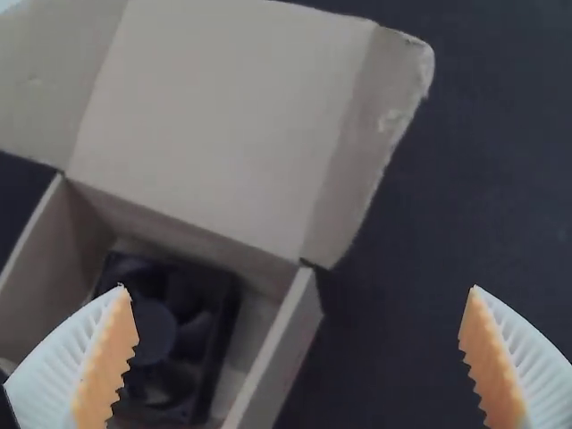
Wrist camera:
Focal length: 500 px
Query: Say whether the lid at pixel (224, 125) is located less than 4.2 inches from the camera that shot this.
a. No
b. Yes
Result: a
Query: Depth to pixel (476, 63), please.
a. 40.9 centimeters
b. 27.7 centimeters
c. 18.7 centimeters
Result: a
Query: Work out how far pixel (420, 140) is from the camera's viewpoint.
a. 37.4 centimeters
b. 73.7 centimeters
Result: a
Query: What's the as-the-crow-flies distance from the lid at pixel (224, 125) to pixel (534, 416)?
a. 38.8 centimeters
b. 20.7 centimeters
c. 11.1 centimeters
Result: b
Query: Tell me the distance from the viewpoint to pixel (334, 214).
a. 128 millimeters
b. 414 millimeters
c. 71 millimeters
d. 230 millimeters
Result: d
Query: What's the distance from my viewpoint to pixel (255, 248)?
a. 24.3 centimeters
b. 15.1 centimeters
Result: a
